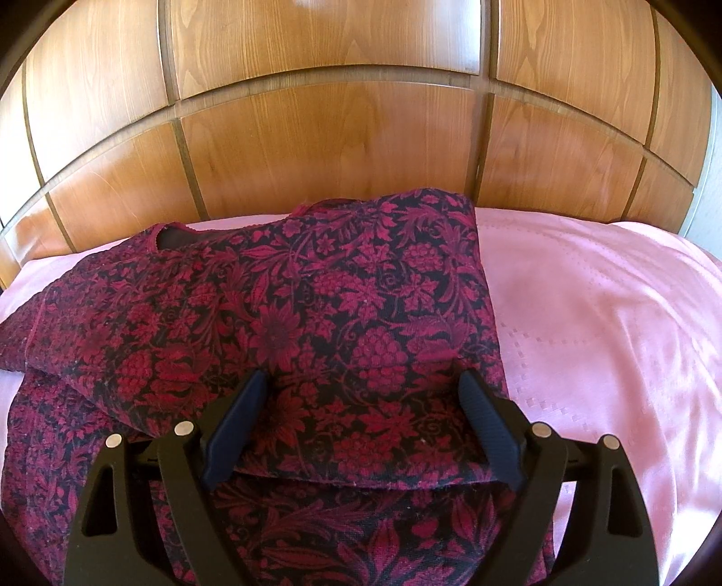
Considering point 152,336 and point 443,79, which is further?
point 443,79

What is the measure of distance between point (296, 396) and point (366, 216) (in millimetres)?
105

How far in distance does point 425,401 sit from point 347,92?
317 mm

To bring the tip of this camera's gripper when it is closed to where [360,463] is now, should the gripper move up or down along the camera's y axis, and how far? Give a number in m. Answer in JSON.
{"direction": "down", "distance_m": 0.025}

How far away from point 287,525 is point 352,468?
0.126 feet

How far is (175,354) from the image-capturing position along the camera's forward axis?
0.13m

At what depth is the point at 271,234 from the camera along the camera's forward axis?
0.16 m

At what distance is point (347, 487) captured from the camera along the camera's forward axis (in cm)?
9.6

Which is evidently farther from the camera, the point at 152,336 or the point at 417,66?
the point at 417,66

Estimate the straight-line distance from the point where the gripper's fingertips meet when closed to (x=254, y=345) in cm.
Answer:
5.5

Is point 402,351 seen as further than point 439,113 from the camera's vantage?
No

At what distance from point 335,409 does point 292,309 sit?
0.06 meters

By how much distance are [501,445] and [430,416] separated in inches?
1.53

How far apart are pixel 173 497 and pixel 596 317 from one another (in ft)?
0.94

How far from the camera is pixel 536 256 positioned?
223 mm

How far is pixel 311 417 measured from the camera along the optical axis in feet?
0.36

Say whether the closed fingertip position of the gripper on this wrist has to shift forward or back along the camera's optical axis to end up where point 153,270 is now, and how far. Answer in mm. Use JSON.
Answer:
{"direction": "forward", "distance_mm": 45}

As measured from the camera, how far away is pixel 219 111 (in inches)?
9.75

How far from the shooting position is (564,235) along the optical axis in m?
0.25

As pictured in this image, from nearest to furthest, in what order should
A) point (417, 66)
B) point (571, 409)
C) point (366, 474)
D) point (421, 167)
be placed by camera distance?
point (366, 474) → point (571, 409) → point (417, 66) → point (421, 167)

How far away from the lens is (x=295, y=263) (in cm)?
15.1

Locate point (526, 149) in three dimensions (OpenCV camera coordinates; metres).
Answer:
(0.233, -0.212, 0.295)

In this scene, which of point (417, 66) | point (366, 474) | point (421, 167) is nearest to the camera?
point (366, 474)

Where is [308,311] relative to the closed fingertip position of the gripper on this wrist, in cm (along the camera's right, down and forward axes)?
(-2.6, -3.2, 0.7)

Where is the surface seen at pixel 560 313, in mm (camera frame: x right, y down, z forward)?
(164, 10, 185)

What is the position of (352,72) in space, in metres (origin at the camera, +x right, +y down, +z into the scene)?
(-0.007, -0.259, 0.237)

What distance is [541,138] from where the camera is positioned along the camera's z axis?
28.0 centimetres
